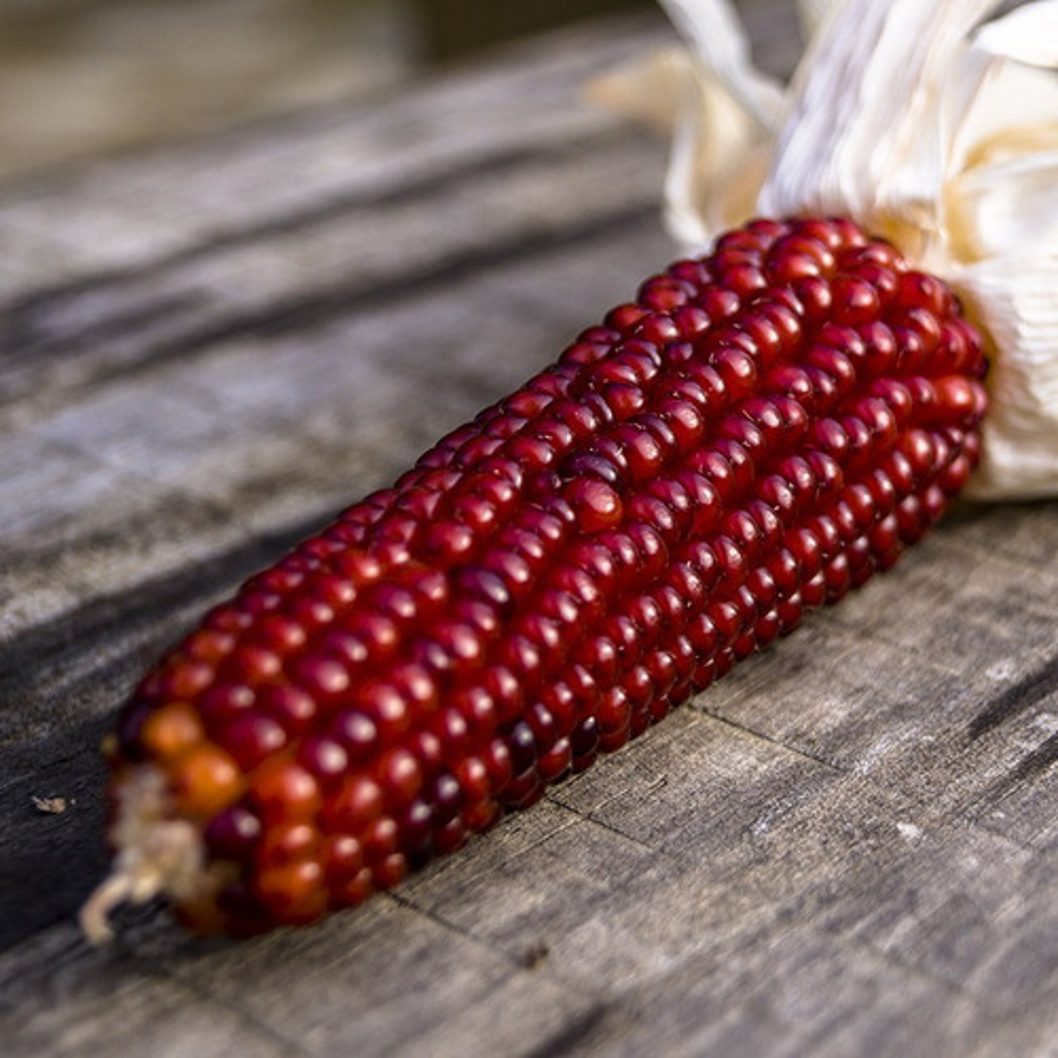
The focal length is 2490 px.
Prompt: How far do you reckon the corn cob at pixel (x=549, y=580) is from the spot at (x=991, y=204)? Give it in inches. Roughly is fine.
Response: 4 in

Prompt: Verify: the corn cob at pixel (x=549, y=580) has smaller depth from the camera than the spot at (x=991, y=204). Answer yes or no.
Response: Yes

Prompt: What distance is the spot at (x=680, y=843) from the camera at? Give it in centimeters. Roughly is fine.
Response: 26 cm

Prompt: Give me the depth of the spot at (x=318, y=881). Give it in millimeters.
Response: 245 mm

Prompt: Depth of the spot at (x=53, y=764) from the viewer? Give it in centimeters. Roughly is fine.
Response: 28 cm

